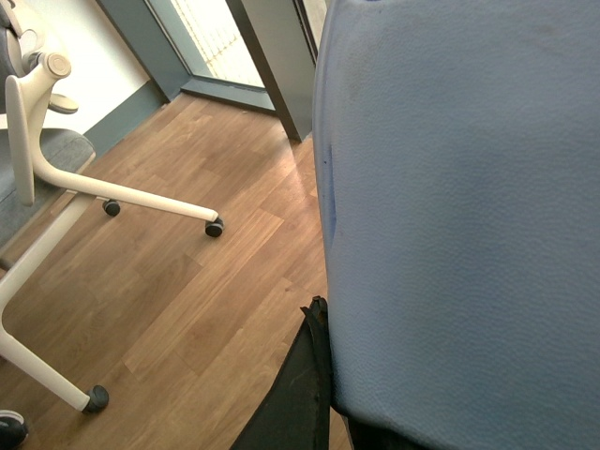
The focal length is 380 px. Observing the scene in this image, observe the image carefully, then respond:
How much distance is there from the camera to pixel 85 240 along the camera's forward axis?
3.950ft

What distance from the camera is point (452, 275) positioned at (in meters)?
0.06

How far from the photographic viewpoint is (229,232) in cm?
101.0

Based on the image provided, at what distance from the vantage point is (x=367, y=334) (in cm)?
7.2

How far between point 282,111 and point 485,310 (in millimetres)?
1119

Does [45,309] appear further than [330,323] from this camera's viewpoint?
Yes

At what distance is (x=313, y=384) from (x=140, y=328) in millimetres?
945

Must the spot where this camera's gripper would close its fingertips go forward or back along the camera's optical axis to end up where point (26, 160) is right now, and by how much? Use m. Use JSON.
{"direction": "forward", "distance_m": 0.485}

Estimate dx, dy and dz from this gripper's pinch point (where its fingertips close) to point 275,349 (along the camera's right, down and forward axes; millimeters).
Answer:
(-58, 217, 648)

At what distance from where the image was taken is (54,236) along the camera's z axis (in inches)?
29.07

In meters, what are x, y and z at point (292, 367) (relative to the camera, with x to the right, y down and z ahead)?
(-0.001, 0.026, 0.071)

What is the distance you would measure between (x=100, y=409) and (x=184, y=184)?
68.7cm

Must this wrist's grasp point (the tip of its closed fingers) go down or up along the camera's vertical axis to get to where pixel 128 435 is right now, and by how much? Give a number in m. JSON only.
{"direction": "down", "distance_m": 0.389}

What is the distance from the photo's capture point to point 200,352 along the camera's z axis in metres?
0.81

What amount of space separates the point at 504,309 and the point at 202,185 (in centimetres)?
118.8

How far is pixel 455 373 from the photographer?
0.06 meters

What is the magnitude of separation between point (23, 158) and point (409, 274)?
2.292 ft

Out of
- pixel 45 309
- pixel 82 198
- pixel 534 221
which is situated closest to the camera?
pixel 534 221

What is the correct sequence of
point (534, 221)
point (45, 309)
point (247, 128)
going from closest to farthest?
point (534, 221) < point (45, 309) < point (247, 128)

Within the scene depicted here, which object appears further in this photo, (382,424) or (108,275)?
(108,275)

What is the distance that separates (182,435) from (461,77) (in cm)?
80.5

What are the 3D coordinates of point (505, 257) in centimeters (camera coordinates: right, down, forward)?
(3.4, 0.4, 6.1)

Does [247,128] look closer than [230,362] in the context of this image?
No

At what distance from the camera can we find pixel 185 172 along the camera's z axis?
127.3 centimetres

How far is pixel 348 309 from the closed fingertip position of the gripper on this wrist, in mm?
26

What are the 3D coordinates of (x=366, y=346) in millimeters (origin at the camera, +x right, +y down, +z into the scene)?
(13, 23, 73)

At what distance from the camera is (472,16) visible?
0.206 feet
